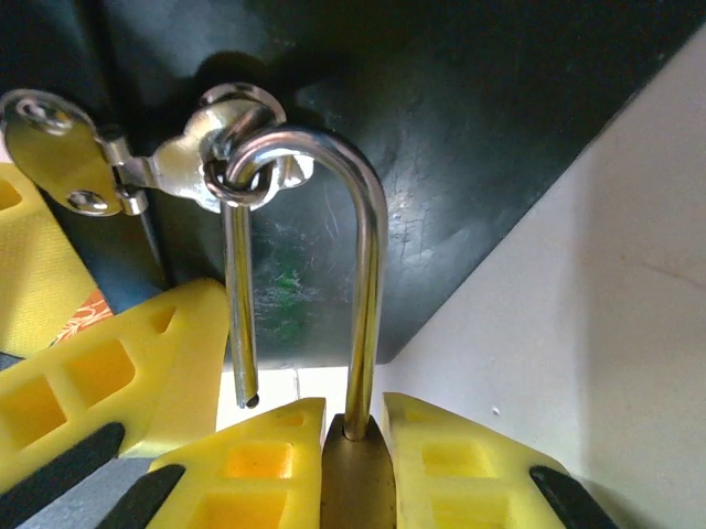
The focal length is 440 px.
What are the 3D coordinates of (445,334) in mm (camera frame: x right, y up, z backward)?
(27, -20, -126)

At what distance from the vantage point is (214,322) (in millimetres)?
93

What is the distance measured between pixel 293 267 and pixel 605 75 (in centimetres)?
6.5

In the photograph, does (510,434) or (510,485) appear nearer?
(510,485)

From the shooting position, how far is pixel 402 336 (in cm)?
14.7

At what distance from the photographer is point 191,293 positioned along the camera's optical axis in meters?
0.093

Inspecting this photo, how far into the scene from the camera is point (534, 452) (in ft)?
0.225

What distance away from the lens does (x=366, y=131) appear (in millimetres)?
65

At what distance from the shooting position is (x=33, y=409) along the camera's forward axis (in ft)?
0.239

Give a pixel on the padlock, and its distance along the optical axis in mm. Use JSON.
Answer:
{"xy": [359, 489], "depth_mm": 68}

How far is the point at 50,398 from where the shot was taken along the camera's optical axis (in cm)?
7.4

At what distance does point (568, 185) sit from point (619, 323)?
1.00 inches

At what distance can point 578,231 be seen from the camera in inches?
2.94

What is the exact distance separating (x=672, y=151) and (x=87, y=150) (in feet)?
0.270

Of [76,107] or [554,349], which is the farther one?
[554,349]

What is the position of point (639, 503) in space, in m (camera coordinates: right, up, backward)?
(0.042, -0.035, -0.063)

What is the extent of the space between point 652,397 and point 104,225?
9.8 cm
